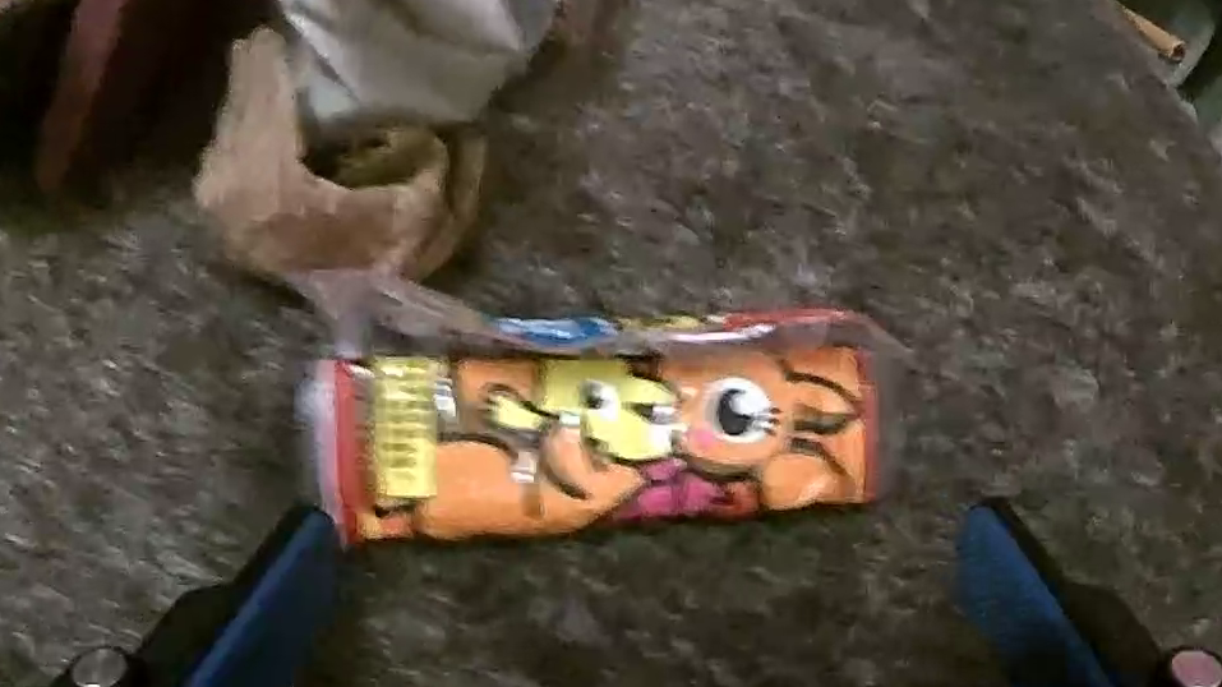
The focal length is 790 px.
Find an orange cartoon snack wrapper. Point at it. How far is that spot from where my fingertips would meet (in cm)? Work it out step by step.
Where the fingertips would meet: at (650, 496), depth ≈ 12.9 cm
Orange cartoon snack wrapper: at (715, 418), depth ≈ 13.1 cm
Ahead = object depth - fingertip depth = 13.1 - 12.9 = 0.2 cm
Right of the fingertips ≈ 1.1 cm
Down from the fingertips ≈ -1.3 cm
Distance = √(ahead² + right² + down²) = √(0.2² + 1.1² + (-1.3)²) = 1.7 cm
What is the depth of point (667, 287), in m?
0.174
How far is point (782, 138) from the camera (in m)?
0.222
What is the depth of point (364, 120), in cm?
14.3
